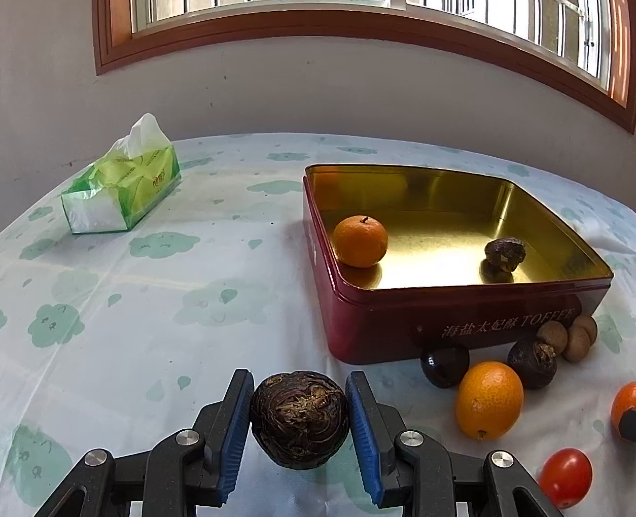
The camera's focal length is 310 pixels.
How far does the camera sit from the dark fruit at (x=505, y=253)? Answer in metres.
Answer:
0.227 metres.
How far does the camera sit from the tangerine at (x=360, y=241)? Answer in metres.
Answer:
0.219 metres.
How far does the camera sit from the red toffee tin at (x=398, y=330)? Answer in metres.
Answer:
0.151 metres.
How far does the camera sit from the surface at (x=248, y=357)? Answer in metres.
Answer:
0.163 metres.
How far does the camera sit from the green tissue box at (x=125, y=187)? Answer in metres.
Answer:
0.262 metres.
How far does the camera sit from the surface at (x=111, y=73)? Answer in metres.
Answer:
0.585 metres.
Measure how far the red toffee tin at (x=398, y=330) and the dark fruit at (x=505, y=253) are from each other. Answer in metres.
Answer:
0.145 metres.
